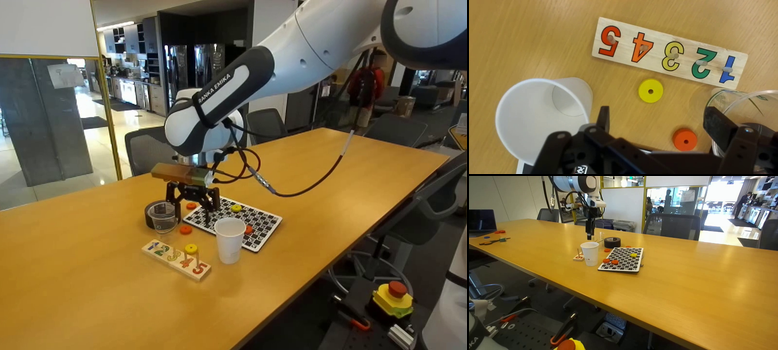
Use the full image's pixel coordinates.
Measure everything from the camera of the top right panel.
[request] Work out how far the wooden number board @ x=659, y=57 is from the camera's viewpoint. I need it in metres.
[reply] Depth: 0.249 m.
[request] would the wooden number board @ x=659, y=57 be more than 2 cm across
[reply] yes
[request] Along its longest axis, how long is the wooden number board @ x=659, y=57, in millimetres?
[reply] around 215 mm
